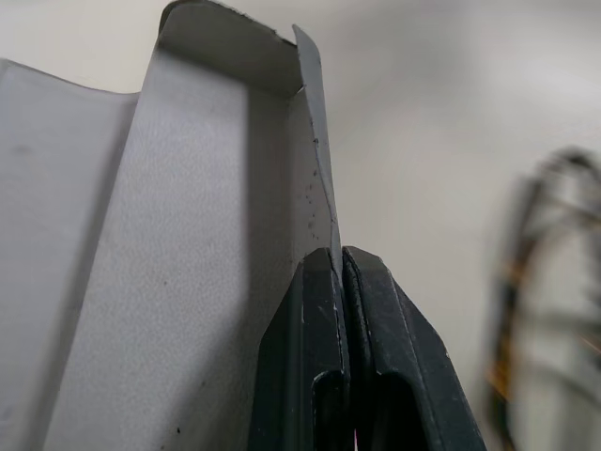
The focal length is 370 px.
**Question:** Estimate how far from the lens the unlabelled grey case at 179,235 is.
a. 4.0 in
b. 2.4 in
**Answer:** a. 4.0 in

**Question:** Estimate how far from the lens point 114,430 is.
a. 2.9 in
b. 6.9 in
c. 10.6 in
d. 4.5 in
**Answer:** a. 2.9 in

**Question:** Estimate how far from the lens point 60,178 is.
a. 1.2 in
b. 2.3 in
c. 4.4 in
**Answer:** c. 4.4 in

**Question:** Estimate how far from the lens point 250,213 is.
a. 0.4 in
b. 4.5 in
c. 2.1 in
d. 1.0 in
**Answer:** b. 4.5 in

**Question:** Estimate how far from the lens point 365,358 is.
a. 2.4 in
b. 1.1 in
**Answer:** a. 2.4 in

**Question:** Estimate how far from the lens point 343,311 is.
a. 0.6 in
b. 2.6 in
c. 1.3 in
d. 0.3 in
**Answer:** b. 2.6 in

